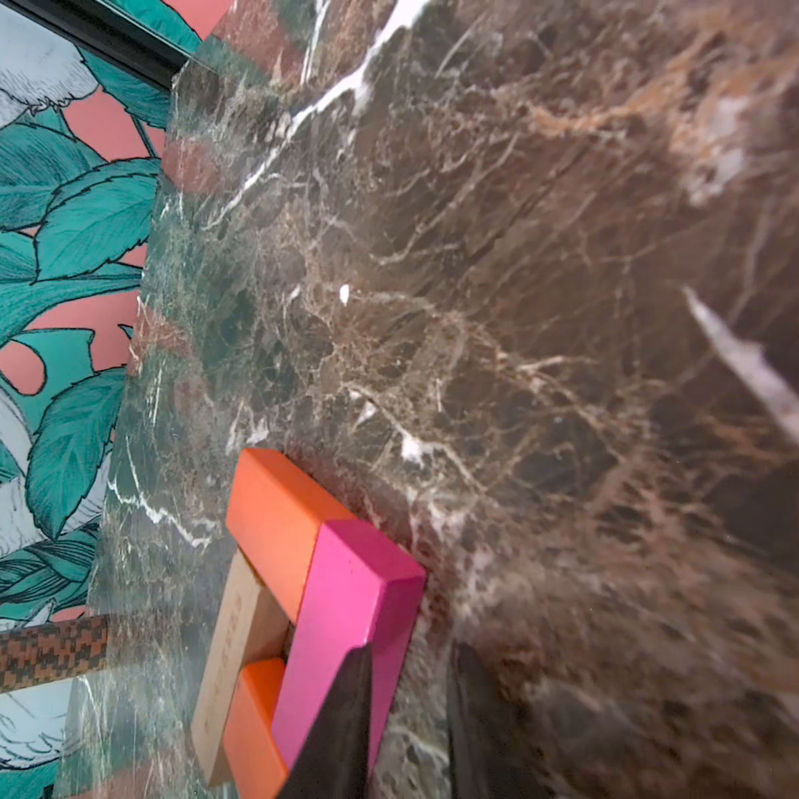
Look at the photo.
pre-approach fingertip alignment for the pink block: Left by 0.4 inches and up by 0.3 inches
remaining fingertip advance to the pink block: 0.5 inches
